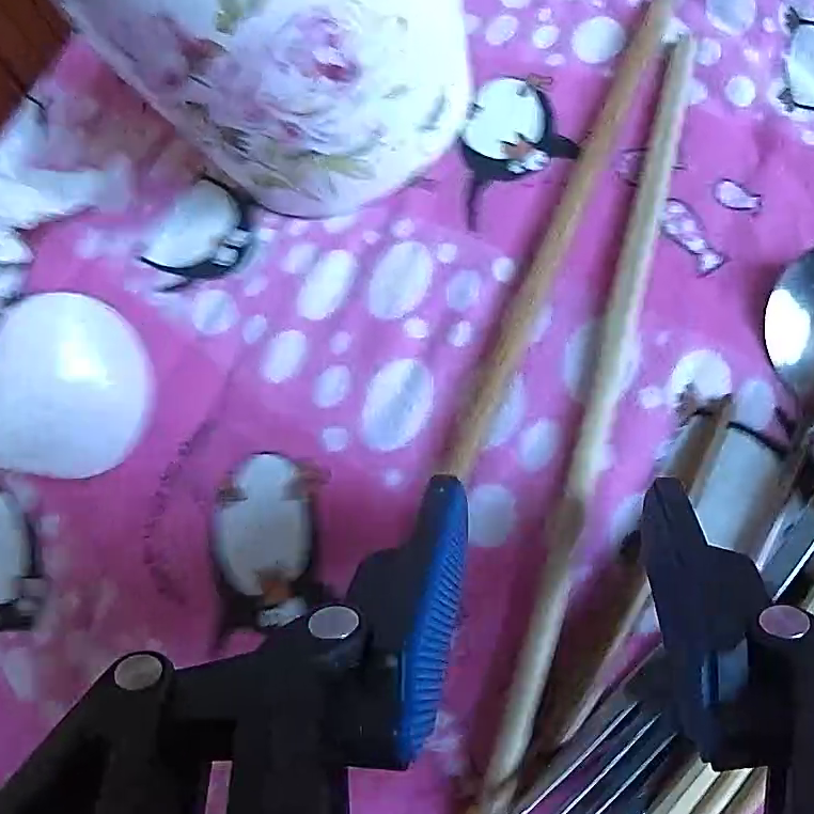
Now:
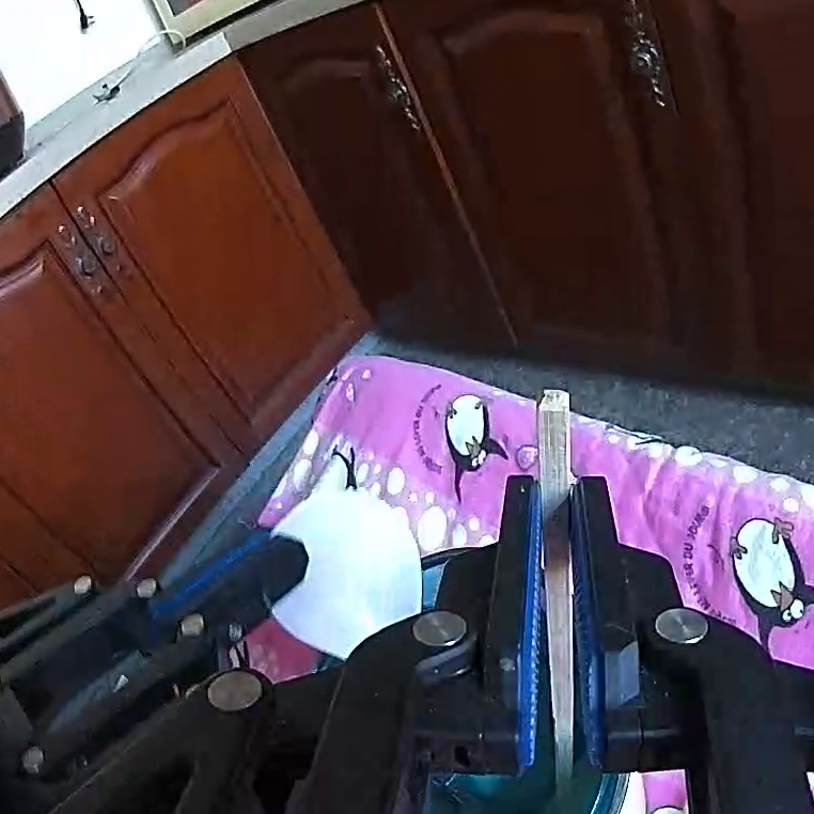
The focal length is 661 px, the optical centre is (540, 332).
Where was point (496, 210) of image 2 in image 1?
out of view
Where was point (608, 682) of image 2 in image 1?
on the gripper
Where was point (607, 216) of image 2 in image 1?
out of view
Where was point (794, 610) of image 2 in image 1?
out of view
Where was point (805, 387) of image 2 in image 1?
hidden
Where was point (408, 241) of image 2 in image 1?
out of view
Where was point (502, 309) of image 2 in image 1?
out of view
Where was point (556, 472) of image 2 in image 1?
moved
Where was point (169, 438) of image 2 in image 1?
hidden
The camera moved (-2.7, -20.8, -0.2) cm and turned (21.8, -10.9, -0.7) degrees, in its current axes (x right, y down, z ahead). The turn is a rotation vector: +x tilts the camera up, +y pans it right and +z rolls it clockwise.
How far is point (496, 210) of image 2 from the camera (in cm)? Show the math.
In image 1: out of view, so can't triangulate
Depth by eye ≈ 103.0 cm
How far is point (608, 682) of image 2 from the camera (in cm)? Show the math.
In image 1: it moves with the camera, so can't triangulate
Depth by eye ≈ 7.1 cm
